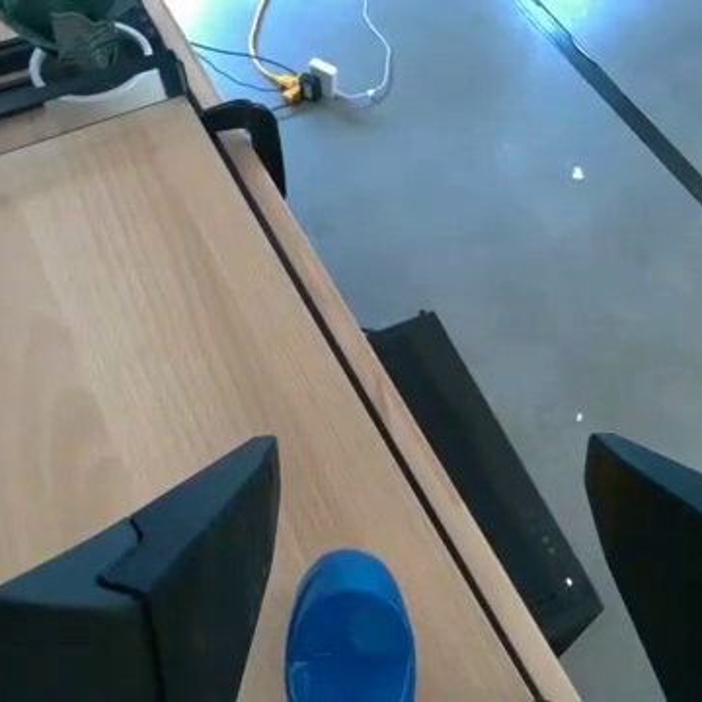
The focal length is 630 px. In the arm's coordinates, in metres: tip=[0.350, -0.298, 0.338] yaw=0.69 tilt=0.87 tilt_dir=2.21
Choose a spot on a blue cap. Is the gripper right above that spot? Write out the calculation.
Blue cap: pixel (351, 634)
Where the gripper would land: (391, 574)
Offset right in the picture ≈ -0.012 m
Offset up in the picture ≈ -0.020 m
Picture right, in the arm's axes = (cos(yaw), sin(yaw)) = (cos(0.69), sin(0.69)) = (0.771, 0.637)
Picture up, in the arm's axes = (-sin(yaw), cos(yaw)) = (-0.637, 0.771)
Move = offset right × picture right + offset up × picture up = -0.012 × (0.771, 0.637) + (-0.020) × (-0.637, 0.771) = (0.003, -0.023) m
Target = tip + move = (0.350, -0.298) + (0.003, -0.023) = (0.353, -0.321) m
Distance to move = √(0.003² + (-0.023)²) = 0.023 m
Lined up (within 0.02 m)? 0.023 ≥ 0.02, so no
